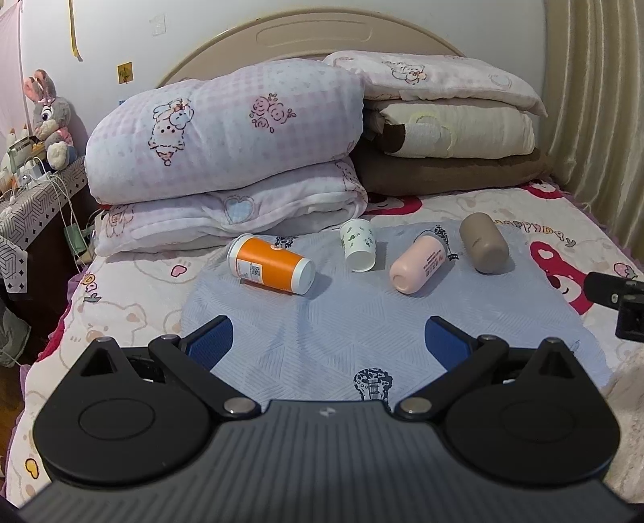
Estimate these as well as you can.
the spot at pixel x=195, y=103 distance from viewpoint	51 cm
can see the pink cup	yes
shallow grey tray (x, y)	not found
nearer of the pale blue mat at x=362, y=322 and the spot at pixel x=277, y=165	the pale blue mat at x=362, y=322
